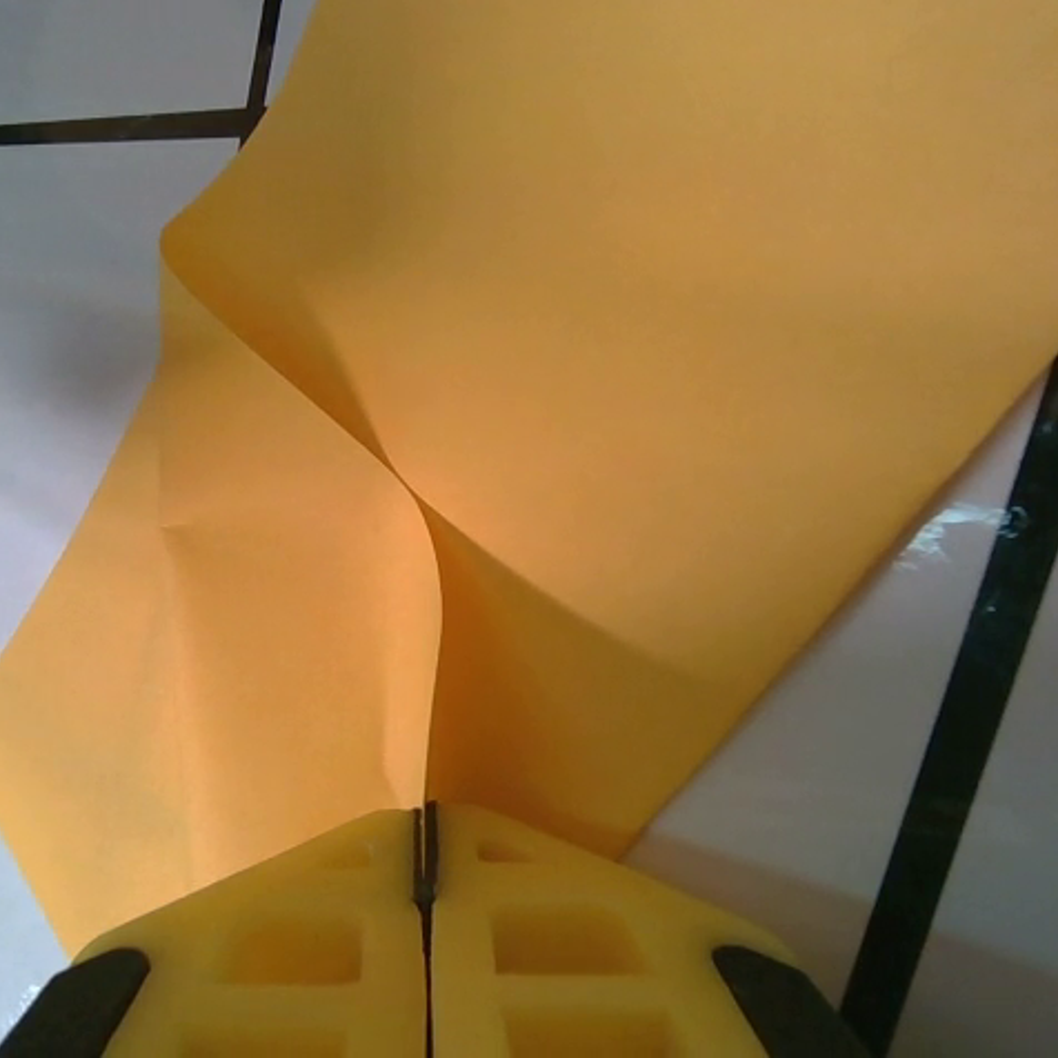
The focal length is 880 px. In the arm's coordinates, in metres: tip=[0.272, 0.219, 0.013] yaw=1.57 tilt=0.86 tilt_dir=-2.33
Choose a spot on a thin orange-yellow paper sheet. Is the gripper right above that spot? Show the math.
Thin orange-yellow paper sheet: at (594, 314)
Spot straight below the gripper: (452, 849)
Gap right in the image ≈ 0.020 m
Gap up in the image ≈ 0.055 m
Image right, in the arm's axes = (cos(yaw), sin(yaw)) = (cos(1.57), sin(1.57)) = (0.001, 1.000)
Image up, in the arm's axes = (-sin(yaw), cos(yaw)) = (-1.000, 0.001)
Move = gap right × image right + gap up × image up = 0.020 × (0.001, 1.000) + 0.055 × (-1.000, 0.001) = (-0.055, 0.020) m
Target = tip + move = (0.272, 0.219) + (-0.055, 0.020) = (0.217, 0.239) m
Distance to move = √((-0.055)² + 0.020²) = 0.059 m
Lined up (within 0.02 m)? 0.059 ≥ 0.02, so no
